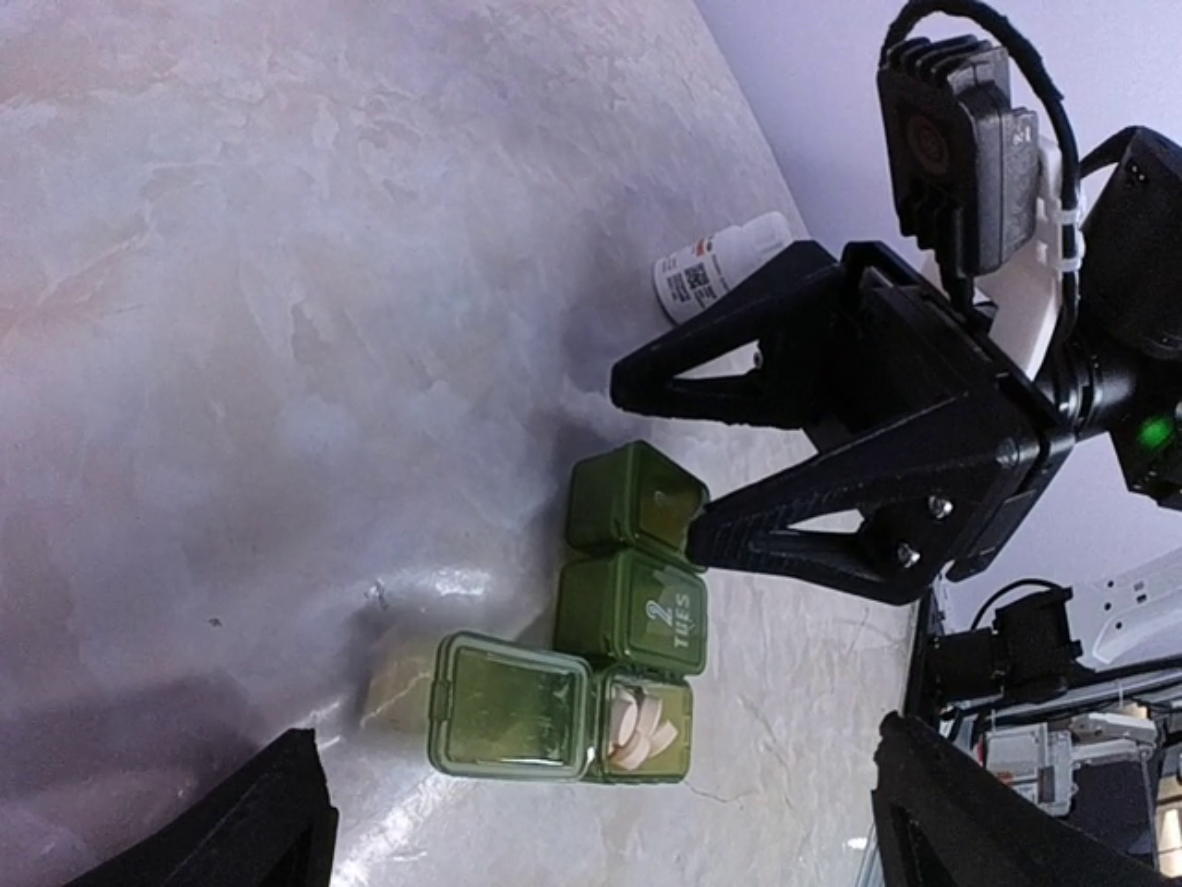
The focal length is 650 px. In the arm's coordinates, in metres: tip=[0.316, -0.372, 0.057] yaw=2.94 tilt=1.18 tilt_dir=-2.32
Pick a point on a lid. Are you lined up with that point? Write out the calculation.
Lid: pixel (510, 706)
Spot straight below the gripper: (464, 761)
Gap right in the image ~ 0.011 m
Gap up in the image ~ 0.011 m
Image right, in the arm's axes = (cos(yaw), sin(yaw)) = (cos(2.94), sin(2.94)) = (-0.980, 0.200)
Image up, in the arm's axes = (-sin(yaw), cos(yaw)) = (-0.200, -0.980)
Move = gap right * image right + gap up * image up = 0.011 * (-0.980, 0.200) + 0.011 * (-0.200, -0.980) = (-0.013, -0.009) m
Goal = tip + move = (0.316, -0.372) + (-0.013, -0.009) = (0.303, -0.381) m
Distance to move = sqrt((-0.013)**2 + (-0.009)**2) = 0.016 m
Lined up (within 0.02 m)? 0.016 < 0.02, so yes
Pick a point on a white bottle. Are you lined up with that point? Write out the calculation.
White bottle: pixel (691, 278)
Spot straight below the gripper: (464, 761)
Gap right in the image ~ 0.098 m
Gap up in the image ~ 0.176 m
Image right, in the arm's axes = (cos(yaw), sin(yaw)) = (cos(2.94), sin(2.94)) = (-0.980, 0.200)
Image up, in the arm's axes = (-sin(yaw), cos(yaw)) = (-0.200, -0.980)
Move = gap right * image right + gap up * image up = 0.098 * (-0.980, 0.200) + 0.176 * (-0.200, -0.980) = (-0.131, -0.153) m
Goal = tip + move = (0.316, -0.372) + (-0.131, -0.153) = (0.185, -0.525) m
Distance to move = sqrt((-0.131)**2 + (-0.153)**2) = 0.201 m
Lined up (within 0.02 m)? 0.201 >= 0.02, so no
